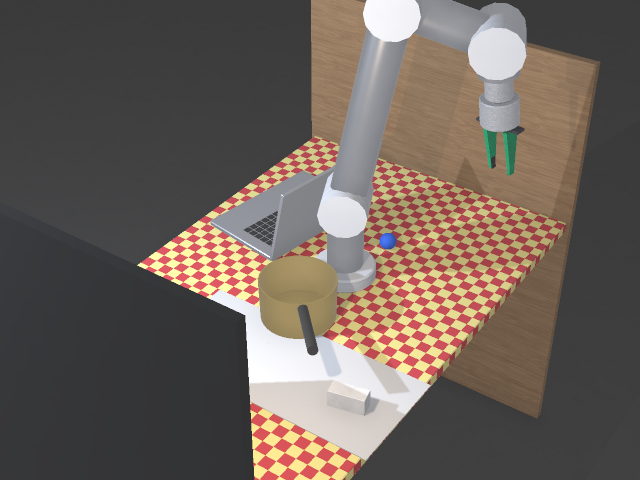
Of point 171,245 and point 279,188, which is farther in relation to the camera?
point 279,188

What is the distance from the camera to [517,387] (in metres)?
2.92

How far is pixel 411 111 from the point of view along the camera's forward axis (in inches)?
104.80

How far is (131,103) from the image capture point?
174.99 inches

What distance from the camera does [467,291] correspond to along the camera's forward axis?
2.34m

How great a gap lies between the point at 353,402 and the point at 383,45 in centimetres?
68.7

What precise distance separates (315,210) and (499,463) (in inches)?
35.79

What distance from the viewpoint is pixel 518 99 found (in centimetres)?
205.2

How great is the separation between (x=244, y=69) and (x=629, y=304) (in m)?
2.13

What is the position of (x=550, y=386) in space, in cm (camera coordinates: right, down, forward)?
(67.1, 42.6, 304.3)

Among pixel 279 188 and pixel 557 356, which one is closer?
pixel 279 188

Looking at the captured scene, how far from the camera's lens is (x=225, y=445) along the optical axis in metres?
1.53

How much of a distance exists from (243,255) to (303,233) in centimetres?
15.0

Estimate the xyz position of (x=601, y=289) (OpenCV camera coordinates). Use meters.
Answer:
(0.919, 0.162, 3.411)

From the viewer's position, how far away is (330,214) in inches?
87.62

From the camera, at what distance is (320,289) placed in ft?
7.59

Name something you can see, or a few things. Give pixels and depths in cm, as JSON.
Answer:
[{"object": "pot", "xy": [298, 289], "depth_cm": 233.3}]

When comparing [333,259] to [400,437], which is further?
[400,437]
